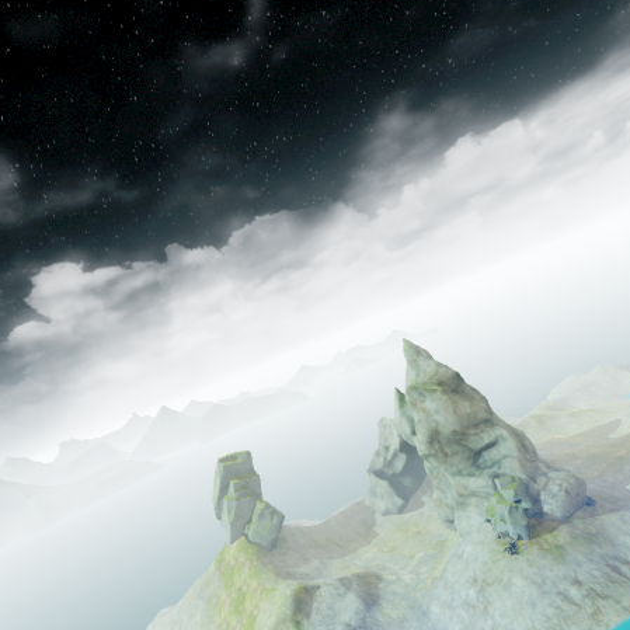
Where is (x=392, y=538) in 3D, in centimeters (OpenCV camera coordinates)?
(1343, 3934, 7592)

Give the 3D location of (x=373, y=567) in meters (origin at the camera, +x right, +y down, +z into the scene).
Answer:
(9.24, 40.07, 67.75)

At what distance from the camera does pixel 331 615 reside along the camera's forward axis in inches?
2227

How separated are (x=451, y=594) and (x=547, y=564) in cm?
1213

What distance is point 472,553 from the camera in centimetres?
5673

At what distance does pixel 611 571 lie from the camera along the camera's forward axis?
5074 cm

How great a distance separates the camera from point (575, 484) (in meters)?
60.5

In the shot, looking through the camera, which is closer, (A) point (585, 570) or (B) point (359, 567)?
(A) point (585, 570)

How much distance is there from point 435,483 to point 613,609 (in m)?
26.4

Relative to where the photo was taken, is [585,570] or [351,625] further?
[351,625]

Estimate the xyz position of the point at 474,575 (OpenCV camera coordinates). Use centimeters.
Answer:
(1984, 3263, 5391)

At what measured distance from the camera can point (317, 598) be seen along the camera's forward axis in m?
58.7

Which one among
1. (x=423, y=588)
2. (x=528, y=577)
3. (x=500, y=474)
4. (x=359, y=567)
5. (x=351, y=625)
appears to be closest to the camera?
(x=528, y=577)

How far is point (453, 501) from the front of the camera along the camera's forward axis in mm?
66590

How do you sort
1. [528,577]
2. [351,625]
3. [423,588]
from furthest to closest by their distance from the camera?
[423,588] → [351,625] → [528,577]

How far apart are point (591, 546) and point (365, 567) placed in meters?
31.9

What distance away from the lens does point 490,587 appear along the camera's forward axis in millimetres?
51820

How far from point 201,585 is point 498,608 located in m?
48.8

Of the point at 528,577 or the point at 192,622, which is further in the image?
the point at 192,622

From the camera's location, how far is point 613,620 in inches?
1797

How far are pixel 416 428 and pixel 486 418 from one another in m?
10.6

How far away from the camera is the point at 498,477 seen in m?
63.3

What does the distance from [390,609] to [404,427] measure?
27950mm
